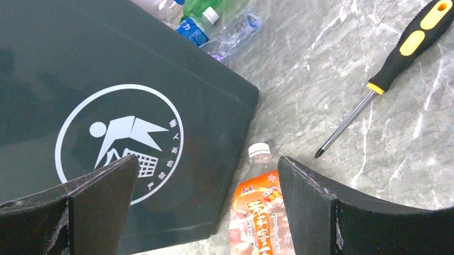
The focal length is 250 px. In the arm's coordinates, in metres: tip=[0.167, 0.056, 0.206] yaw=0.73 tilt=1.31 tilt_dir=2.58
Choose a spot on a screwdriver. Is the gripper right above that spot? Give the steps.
Screwdriver: at (429, 24)
Where the gripper would land: (341, 185)
Gap right in the picture: about 0.111 m
Gap up in the picture: about 0.138 m
Picture right, in the arm's axes = (cos(yaw), sin(yaw)) = (cos(0.73), sin(0.73)) = (0.745, 0.667)
Picture up, in the arm's axes = (-sin(yaw), cos(yaw)) = (-0.667, 0.745)
Move = gap right * picture right + gap up * picture up = 0.111 * (0.745, 0.667) + 0.138 * (-0.667, 0.745) = (-0.009, 0.177) m
Target = tip + move = (0.167, 0.056) + (-0.009, 0.177) = (0.158, 0.233) m
Distance to move = sqrt((-0.009)^2 + 0.177^2) = 0.177 m
Lined up (within 0.02 m)? 0.177 >= 0.02, so no
